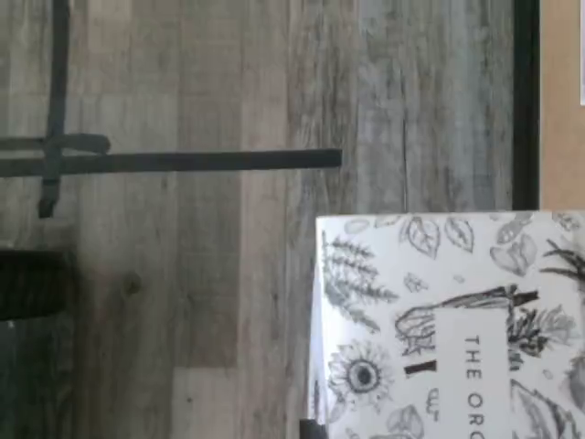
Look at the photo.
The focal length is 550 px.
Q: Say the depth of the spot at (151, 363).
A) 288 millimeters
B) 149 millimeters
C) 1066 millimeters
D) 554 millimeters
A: D
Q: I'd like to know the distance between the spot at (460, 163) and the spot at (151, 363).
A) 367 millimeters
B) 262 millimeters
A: A
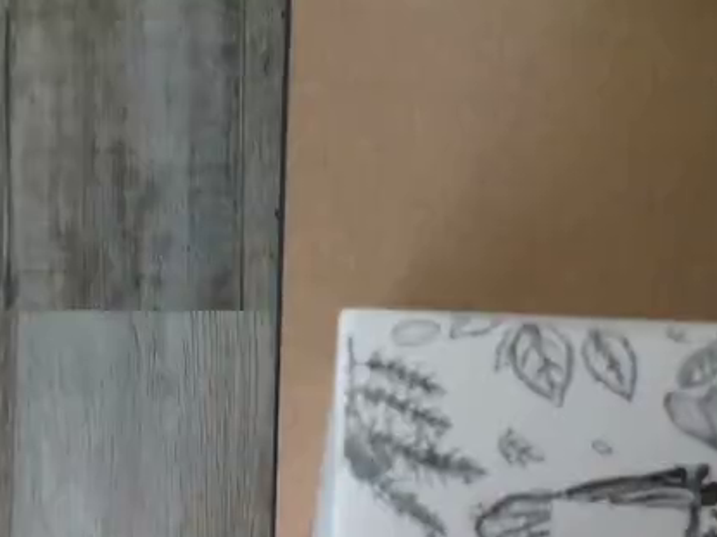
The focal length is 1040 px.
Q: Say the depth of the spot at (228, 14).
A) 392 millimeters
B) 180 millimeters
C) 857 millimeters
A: A
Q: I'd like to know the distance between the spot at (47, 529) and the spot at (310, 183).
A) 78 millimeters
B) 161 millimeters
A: B
